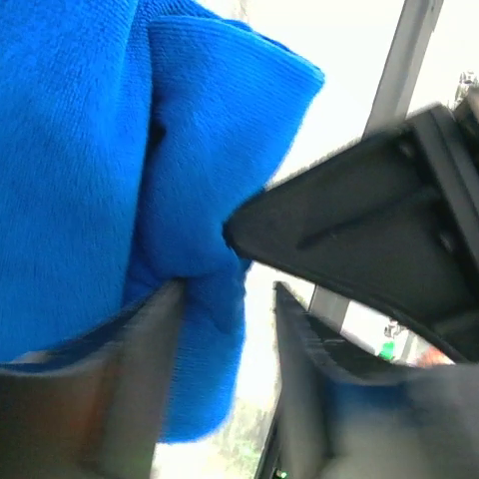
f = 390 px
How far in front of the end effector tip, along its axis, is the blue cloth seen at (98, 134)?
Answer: 13 mm.
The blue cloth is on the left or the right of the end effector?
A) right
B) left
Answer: B
